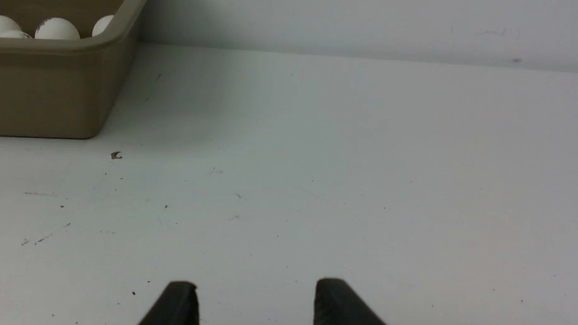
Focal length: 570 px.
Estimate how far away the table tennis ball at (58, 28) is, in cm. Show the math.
Real span ≈ 3.3 cm
Edges: (37, 28), (75, 28)
Span in pixels = 75 - 37 = 38 px
Distance from the camera = focal length * real span / span in pixels = 570 * 3.3 / 38 = 49.5 cm
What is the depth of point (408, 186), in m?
0.395
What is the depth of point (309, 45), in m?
0.578
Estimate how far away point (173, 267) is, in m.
0.330
